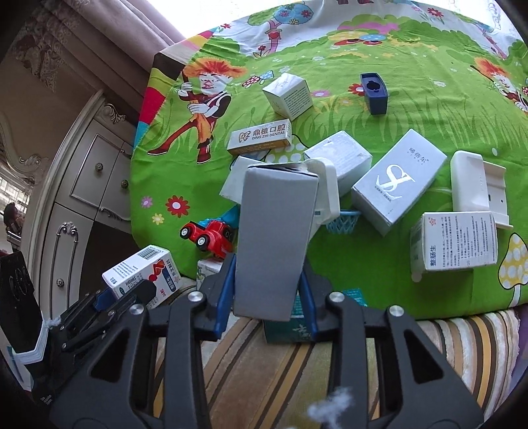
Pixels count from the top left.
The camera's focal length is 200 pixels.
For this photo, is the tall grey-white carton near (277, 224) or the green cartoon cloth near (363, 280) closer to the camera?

tall grey-white carton

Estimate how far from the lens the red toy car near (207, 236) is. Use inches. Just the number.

7.1

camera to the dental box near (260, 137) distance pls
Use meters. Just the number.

0.225

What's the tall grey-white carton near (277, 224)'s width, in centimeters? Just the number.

3.4

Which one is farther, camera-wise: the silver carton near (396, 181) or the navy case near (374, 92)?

navy case

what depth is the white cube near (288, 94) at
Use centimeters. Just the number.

20.5

